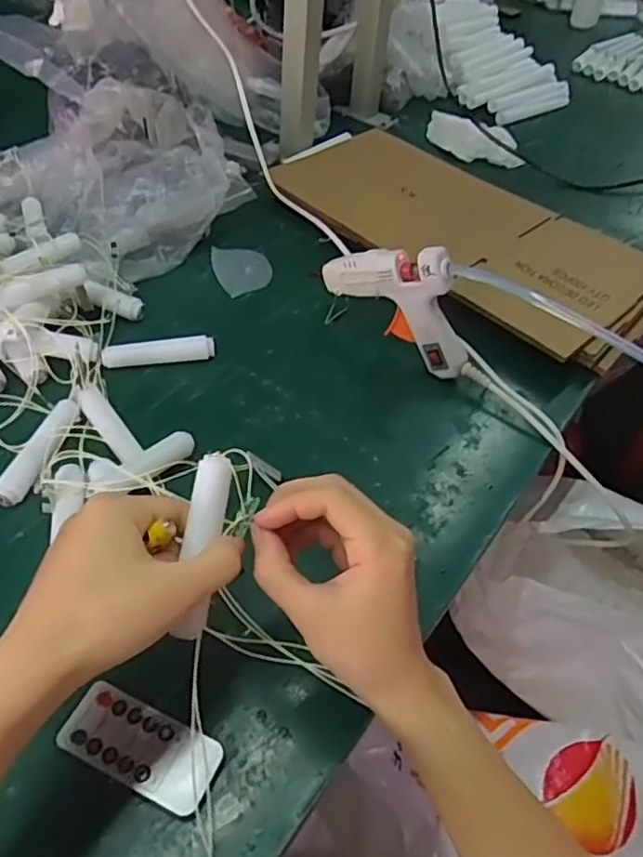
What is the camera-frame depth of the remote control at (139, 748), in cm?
34.5
